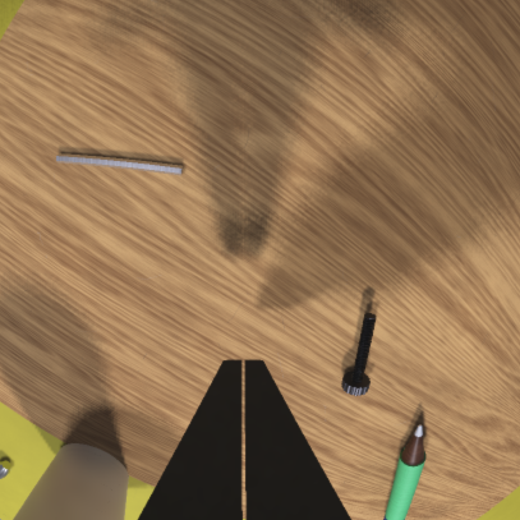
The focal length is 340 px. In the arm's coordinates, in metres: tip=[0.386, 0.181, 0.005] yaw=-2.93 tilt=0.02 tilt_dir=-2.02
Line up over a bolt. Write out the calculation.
Bolt: pixel (357, 377)
Going straight down, the gripper lands at: (242, 324)
Error right in the picture ≈ 0.056 m
Error up in the picture ≈ -0.025 m
Picture right, in the arm's axes = (cos(yaw), sin(yaw)) = (cos(-2.93), sin(-2.93)) = (-0.978, -0.210)
Picture up, in the arm's axes = (-sin(yaw), cos(yaw)) = (0.210, -0.978)
Move = error right * picture right + error up * picture up = 0.056 * (-0.978, -0.210) + (-0.025) * (0.210, -0.978) = (-0.060, 0.013) m
New position = tip + move = (0.386, 0.181) + (-0.060, 0.013) = (0.326, 0.194) m
Length of the move = sqrt((-0.060)^2 + 0.013^2) = 0.061 m
Lined up to begin with (within 0.02 m)? 0.061 >= 0.02, so no
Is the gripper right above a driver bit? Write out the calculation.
Driver bit: pixel (120, 164)
Going straight down, the gripper lands at: (242, 324)
Error right in the picture ≈ -0.048 m
Error up in the picture ≈ 0.073 m
Picture right, in the arm's axes = (cos(yaw), sin(yaw)) = (cos(-2.93), sin(-2.93)) = (-0.978, -0.210)
Picture up, in the arm's axes = (-sin(yaw), cos(yaw)) = (0.210, -0.978)
Move = error right * picture right + error up * picture up = -0.048 * (-0.978, -0.210) + 0.073 * (0.210, -0.978) = (0.062, -0.061) m
New position = tip + move = (0.386, 0.181) + (0.062, -0.061) = (0.448, 0.120) m
Length of the move = sqrt(0.062^2 + (-0.061)^2) = 0.087 m
Lined up (within 0.02 m)? 0.087 >= 0.02, so no
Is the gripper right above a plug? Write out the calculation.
Plug: pixel (0, 470)
Going straight down, the gripper lands at: (242, 324)
Error right in the picture ≈ -0.191 m
Error up in the picture ≈ -0.136 m
Picture right, in the arm's axes = (cos(yaw), sin(yaw)) = (cos(-2.93), sin(-2.93)) = (-0.978, -0.210)
Picture up, in the arm's axes = (-sin(yaw), cos(yaw)) = (0.210, -0.978)
Move = error right * picture right + error up * picture up = -0.191 * (-0.978, -0.210) + (-0.136) * (0.210, -0.978) = (0.158, 0.173) m
New position = tip + move = (0.386, 0.181) + (0.158, 0.173) = (0.544, 0.354) m
Length of the move = sqrt(0.158^2 + 0.173^2) = 0.234 m
Lined up (within 0.02 m)? 0.234 >= 0.02, so no
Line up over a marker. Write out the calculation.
Marker: pixel (405, 481)
Going straight down, the gripper lands at: (242, 324)
Error right in the picture ≈ 0.110 m
Error up in the picture ≈ -0.118 m
Picture right, in the arm's axes = (cos(yaw), sin(yaw)) = (cos(-2.93), sin(-2.93)) = (-0.978, -0.210)
Picture up, in the arm's axes = (-sin(yaw), cos(yaw)) = (0.210, -0.978)
Move = error right * picture right + error up * picture up = 0.110 * (-0.978, -0.210) + (-0.118) * (0.210, -0.978) = (-0.132, 0.092) m
New position = tip + move = (0.386, 0.181) + (-0.132, 0.092) = (0.254, 0.273) m
Length of the move = sqrt((-0.132)^2 + 0.092^2) = 0.161 m
Lined up to begin with (within 0.02 m)? 0.161 >= 0.02, so no
